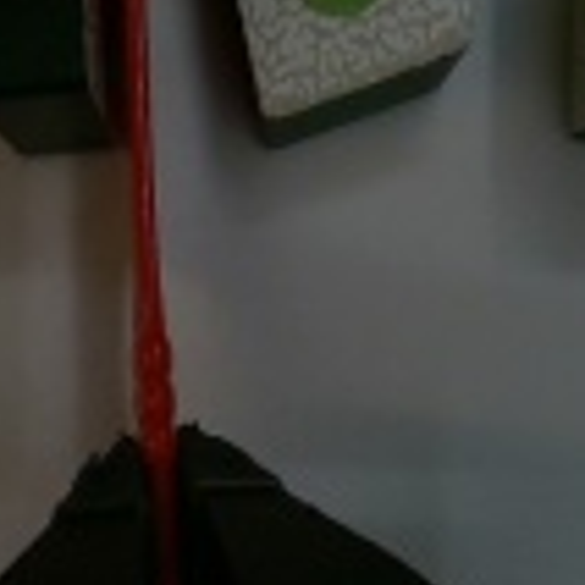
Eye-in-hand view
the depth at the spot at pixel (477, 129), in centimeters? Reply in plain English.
The depth of the spot at pixel (477, 129) is 14.5 cm.
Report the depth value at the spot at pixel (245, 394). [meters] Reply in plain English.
The distance from the camera to the spot at pixel (245, 394) is 0.140 m.
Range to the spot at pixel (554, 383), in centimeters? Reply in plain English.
The range from the camera to the spot at pixel (554, 383) is 14.5 cm.
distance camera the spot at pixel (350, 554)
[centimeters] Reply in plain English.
The distance from the camera to the spot at pixel (350, 554) is 9.4 cm.
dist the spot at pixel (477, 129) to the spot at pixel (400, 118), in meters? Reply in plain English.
The spot at pixel (477, 129) and the spot at pixel (400, 118) are 0.012 m apart.
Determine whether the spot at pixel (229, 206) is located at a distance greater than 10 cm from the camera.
Yes
